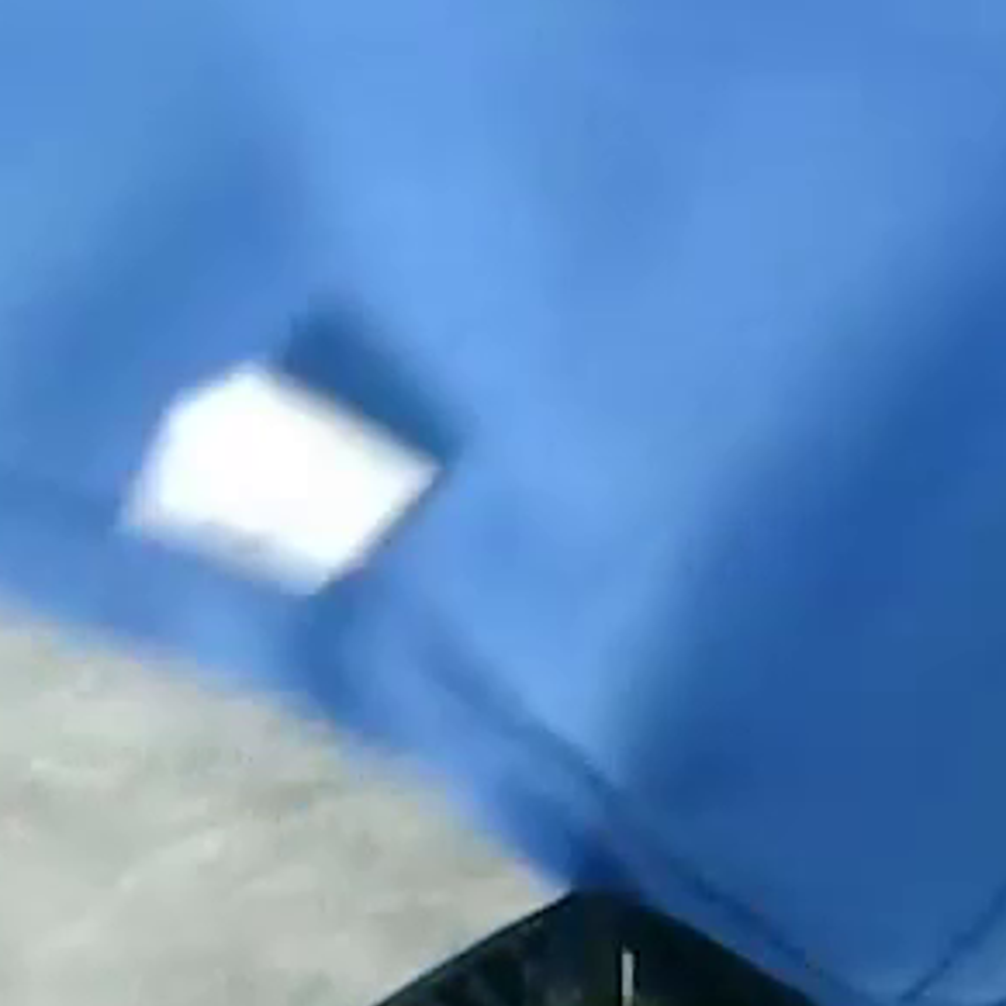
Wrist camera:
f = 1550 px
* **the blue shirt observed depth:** 104 millimetres.
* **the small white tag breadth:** 17 millimetres.
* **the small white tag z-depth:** 118 millimetres.
